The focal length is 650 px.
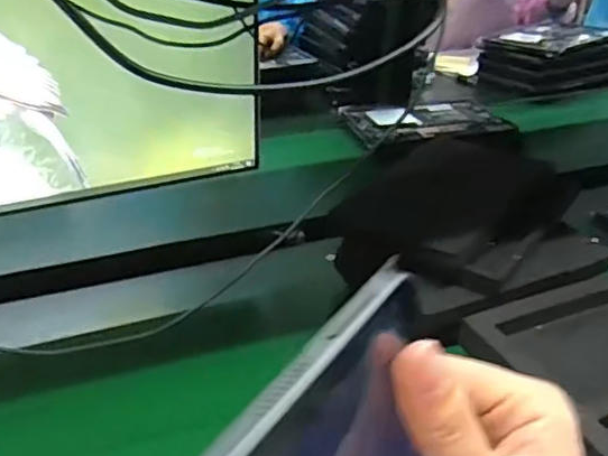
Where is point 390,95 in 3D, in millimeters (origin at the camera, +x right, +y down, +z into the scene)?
(149, -226, 1157)

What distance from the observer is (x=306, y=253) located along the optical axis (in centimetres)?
75.2

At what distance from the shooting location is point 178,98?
0.679 m

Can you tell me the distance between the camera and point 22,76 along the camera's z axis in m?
0.612

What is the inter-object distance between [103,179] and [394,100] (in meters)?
0.621

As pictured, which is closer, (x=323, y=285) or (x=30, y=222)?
(x=323, y=285)

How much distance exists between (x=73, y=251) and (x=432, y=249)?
0.602 meters

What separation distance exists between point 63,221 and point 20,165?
35.6cm

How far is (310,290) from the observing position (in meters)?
0.736

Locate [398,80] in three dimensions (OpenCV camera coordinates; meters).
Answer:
(0.160, -0.250, 1.147)

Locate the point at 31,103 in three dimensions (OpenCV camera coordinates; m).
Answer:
(-0.261, -0.119, 0.626)

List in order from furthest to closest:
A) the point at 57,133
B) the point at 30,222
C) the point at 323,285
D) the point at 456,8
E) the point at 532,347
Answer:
the point at 456,8 > the point at 30,222 > the point at 323,285 > the point at 57,133 > the point at 532,347

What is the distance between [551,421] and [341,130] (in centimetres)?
97.0

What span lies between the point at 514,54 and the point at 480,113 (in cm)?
21.2

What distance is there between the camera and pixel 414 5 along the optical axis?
1105 millimetres

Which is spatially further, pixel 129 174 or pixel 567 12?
pixel 567 12

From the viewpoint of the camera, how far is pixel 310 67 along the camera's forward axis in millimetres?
1194

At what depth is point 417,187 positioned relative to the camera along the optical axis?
0.680 meters

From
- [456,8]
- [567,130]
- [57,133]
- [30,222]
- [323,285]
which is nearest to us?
[57,133]

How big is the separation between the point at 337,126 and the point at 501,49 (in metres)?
0.405

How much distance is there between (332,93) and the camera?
1.214 m

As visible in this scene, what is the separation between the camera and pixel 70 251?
1.000 metres
